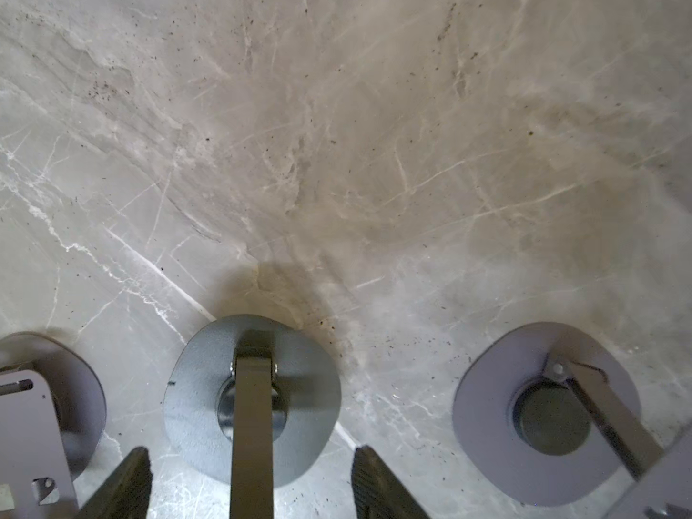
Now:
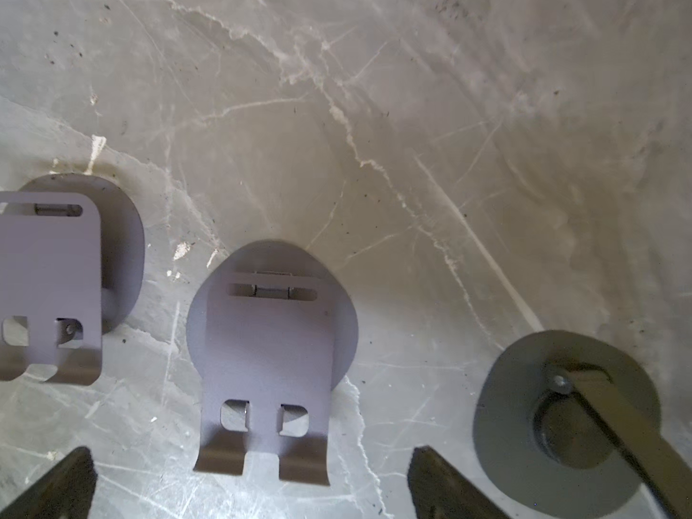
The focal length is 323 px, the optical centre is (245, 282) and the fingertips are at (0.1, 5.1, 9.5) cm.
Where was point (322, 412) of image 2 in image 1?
[66, 477]
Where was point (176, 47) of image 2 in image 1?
out of view
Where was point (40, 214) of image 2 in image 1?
out of view
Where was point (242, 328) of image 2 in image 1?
out of view
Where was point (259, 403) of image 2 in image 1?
[16, 484]
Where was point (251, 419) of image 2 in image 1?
[13, 498]
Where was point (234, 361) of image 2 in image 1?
out of view
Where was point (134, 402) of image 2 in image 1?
out of view
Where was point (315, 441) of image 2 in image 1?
[65, 503]
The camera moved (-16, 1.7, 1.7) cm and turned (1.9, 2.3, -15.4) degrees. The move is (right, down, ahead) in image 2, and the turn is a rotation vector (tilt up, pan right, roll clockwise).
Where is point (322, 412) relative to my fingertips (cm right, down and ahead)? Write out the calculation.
In image 1: (66, 477)
Lens distortion: small
Corrected for the turn = (66, 477) rotated by (-1.9, -2.3, 15.4) degrees = (-4, 438)
Disparity in x = -4 − 322 = -326 px
Pixels from centre = -4 − 245 = -249 px
Depth = (focal length × move right − pixels from centre × move ahead) / disparity = (323 × (-16) − (-249) × 1.7) / (-326) = (-5168 − (-423.3)) / (-326) = -4744.7 / (-326) = 14.6 cm
Right of the camera ≈ 3.5 cm
Down from the camera ≈ 5.5 cm
Offset = (right, down, depth) − fingertips = (3.5, 5.5, 14.6) − (0.1, 5.1, 9.5) = (3.4, 0.4, 5.1) cm
Between the fingers? no
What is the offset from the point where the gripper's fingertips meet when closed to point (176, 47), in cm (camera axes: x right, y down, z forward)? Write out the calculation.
In image 1: out of view, so can't triangulate
Depth by eye ≈ 16.8 cm
Right of the camera ≈ -3.6 cm
Down from the camera ≈ -11.5 cm
Offset = (right, down, depth) − fingertips = (-3.6, -11.5, 16.8) − (0.1, 5.1, 9.5) = (-3.7, -16.6, 7.3) cm
Between the fingers? no
